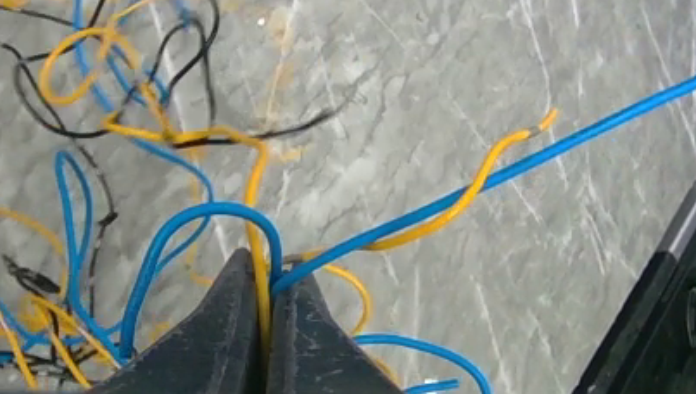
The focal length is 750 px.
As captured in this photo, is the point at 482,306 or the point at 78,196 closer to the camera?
the point at 78,196

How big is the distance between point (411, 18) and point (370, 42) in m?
0.033

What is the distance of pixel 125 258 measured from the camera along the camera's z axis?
0.269 m

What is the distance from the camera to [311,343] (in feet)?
0.320

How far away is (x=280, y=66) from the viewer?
1.060 feet

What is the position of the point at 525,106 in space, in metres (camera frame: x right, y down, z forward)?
(0.098, -0.050, 0.418)

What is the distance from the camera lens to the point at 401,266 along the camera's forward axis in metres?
0.347

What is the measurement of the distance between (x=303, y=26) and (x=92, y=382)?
0.176 metres

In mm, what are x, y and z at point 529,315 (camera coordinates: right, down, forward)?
(93, 61, 393)

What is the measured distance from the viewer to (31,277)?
0.248 meters

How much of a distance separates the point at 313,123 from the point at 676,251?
277 mm

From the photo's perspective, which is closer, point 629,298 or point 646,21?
point 629,298

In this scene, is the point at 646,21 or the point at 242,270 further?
the point at 646,21

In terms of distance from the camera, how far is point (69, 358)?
24.7 centimetres

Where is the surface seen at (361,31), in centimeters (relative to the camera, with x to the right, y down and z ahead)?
(0.6, -7.8, 35.4)

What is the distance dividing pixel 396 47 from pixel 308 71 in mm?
56

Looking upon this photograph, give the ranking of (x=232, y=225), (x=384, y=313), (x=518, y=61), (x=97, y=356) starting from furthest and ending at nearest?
(x=518, y=61), (x=384, y=313), (x=232, y=225), (x=97, y=356)

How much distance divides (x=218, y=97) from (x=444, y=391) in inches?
6.70

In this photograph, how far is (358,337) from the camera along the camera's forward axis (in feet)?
1.066

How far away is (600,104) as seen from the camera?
460 millimetres

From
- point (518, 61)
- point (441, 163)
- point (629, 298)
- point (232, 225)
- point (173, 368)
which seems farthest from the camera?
point (629, 298)

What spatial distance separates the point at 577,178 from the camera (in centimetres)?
43.5

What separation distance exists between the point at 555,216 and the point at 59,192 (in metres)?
0.269
